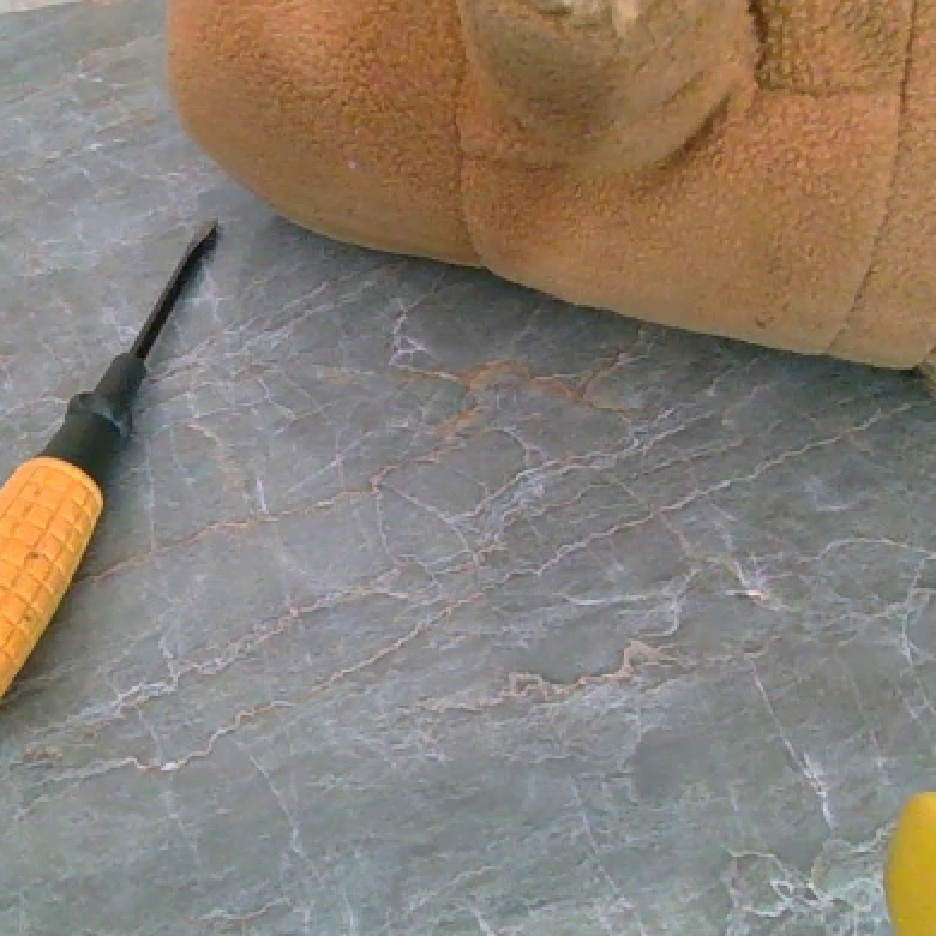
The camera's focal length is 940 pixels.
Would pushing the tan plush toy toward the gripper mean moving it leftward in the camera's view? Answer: Yes
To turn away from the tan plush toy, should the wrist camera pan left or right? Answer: Left
